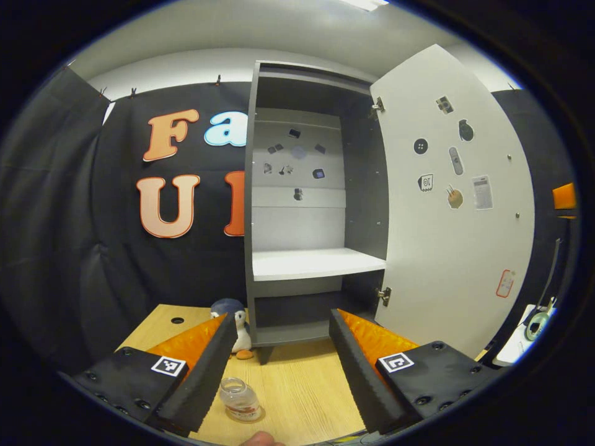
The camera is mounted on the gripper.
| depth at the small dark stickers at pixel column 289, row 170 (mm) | 696 |
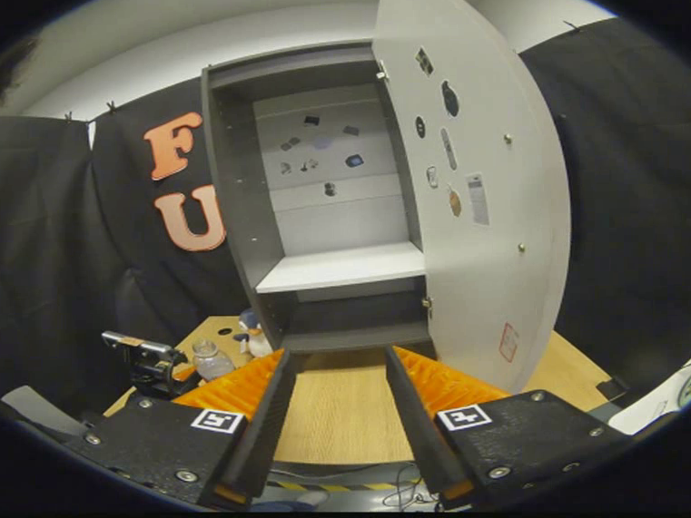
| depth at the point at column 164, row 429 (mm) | 51 |
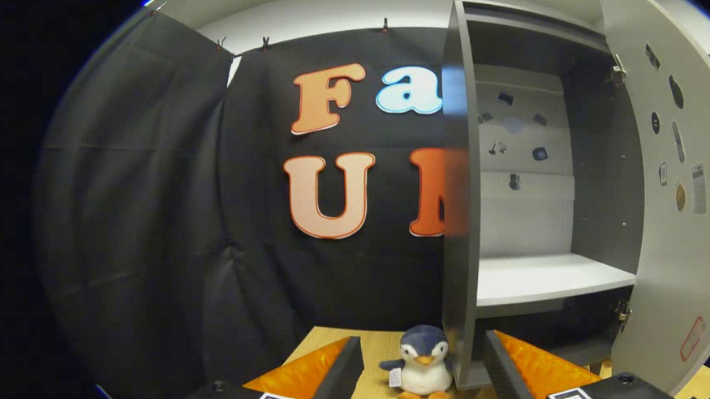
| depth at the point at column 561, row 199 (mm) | 529 |
